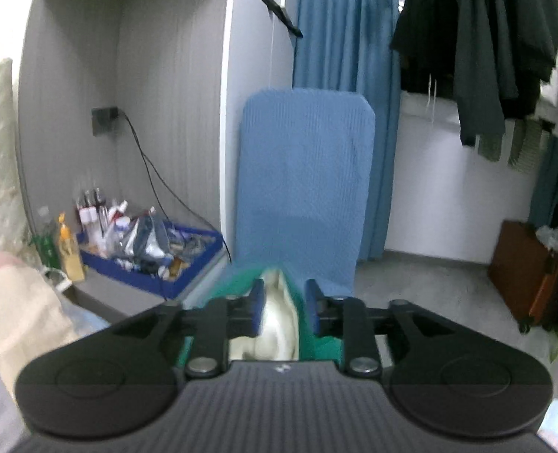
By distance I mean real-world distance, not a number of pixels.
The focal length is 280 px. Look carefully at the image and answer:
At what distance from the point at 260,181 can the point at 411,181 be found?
1116mm

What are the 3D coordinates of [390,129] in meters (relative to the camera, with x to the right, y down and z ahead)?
(0.569, -0.498, 1.272)

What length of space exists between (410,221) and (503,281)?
74.7cm

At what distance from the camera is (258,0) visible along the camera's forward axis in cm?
69.3

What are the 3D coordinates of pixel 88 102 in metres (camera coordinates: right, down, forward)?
(-0.641, -0.413, 0.687)

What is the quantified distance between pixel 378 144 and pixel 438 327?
140.3 centimetres

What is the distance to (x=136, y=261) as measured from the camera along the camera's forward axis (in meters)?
0.65

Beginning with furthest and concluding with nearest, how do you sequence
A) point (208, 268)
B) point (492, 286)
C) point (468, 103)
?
point (492, 286) > point (208, 268) > point (468, 103)

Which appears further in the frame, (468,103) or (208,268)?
(208,268)

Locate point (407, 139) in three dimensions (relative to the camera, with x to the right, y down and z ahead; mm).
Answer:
(737, -501, 1409)

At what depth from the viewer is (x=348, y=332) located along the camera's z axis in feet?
0.24

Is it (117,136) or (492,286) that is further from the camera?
(492,286)

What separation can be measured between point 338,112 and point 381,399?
70.3 centimetres

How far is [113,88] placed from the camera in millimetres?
776

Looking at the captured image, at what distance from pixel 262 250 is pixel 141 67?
75.5 centimetres

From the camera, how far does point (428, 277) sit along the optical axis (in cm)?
144.2

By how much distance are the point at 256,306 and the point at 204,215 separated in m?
0.80

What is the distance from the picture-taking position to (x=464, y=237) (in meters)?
1.50

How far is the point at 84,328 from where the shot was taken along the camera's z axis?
30.6 cm

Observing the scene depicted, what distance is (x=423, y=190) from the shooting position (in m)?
1.49

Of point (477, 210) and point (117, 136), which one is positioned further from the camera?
point (477, 210)

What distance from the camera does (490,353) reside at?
0.159 ft

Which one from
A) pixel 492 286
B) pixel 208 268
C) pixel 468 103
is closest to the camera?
pixel 468 103
